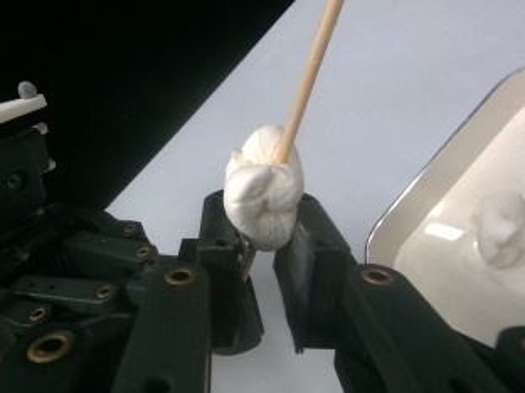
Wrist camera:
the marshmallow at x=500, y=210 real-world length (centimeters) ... 3.1
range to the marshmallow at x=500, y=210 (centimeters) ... 15.1
